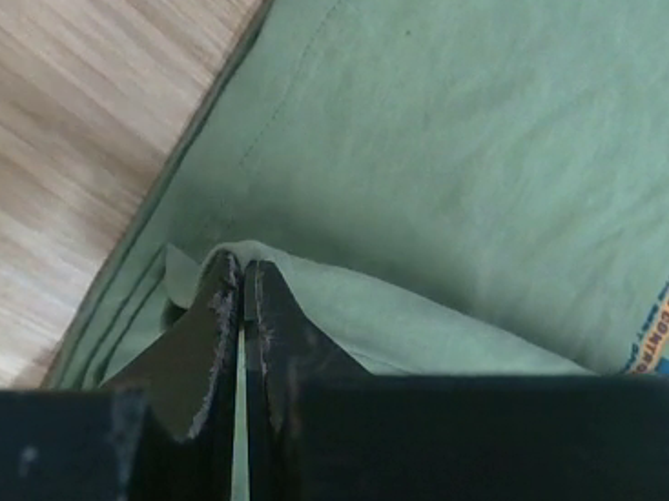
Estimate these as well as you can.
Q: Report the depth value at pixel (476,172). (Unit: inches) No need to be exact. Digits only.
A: 9
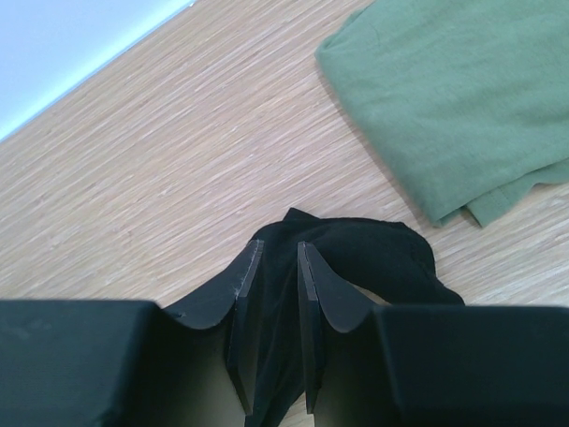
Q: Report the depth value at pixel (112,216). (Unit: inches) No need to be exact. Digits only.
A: 16
